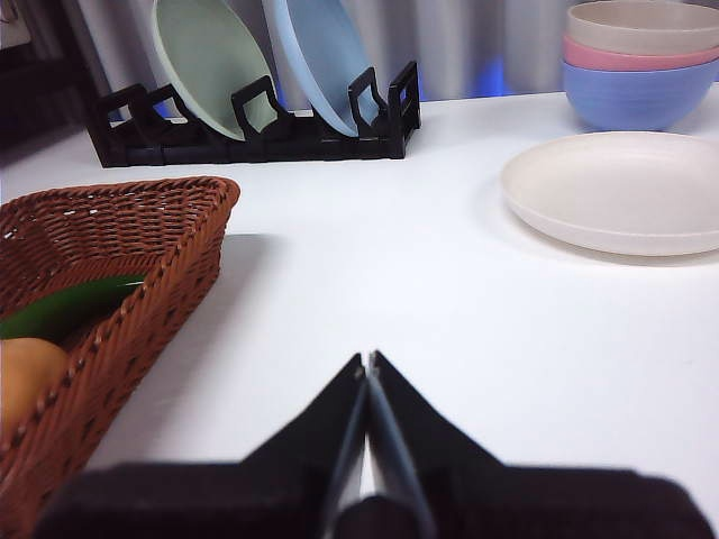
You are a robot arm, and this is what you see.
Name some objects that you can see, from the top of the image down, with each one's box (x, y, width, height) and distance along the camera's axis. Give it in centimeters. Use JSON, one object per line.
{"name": "beige bowl", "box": [567, 0, 152, 55], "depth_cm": 54.0}
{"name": "white plate", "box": [274, 0, 105, 137], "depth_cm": 60.2}
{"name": "white plate", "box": [152, 0, 124, 140], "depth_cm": 61.0}
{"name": "gray curtain", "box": [75, 0, 506, 110], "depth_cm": 70.1}
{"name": "pink bowl", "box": [564, 35, 155, 37], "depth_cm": 49.7}
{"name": "blue bowl", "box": [564, 60, 155, 70], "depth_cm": 49.3}
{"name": "black dish rack", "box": [88, 62, 332, 105], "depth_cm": 66.7}
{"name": "white plate", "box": [501, 131, 218, 125], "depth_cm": 41.2}
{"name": "brown wicker basket", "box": [0, 177, 239, 362], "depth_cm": 40.2}
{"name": "green chili pepper", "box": [0, 275, 144, 67], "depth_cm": 30.4}
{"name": "orange round vegetable", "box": [0, 338, 69, 103], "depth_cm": 22.8}

